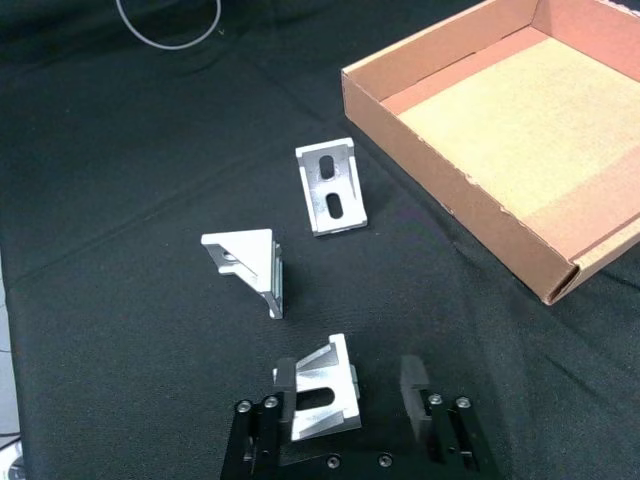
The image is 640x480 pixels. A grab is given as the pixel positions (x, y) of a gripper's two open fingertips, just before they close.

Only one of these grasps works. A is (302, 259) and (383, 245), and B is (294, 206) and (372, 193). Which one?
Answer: B

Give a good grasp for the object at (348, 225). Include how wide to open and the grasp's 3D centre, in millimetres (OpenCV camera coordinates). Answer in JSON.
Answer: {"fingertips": [[289, 202], [375, 184]], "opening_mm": 57, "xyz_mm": [9, -31, 255]}

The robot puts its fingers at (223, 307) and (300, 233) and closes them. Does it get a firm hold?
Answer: Yes

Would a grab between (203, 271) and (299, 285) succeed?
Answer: Yes

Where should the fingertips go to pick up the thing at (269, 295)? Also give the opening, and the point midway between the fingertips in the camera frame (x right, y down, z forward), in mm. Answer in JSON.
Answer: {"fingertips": [[229, 296], [302, 253]], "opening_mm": 50, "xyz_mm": [-31, 20, 232]}

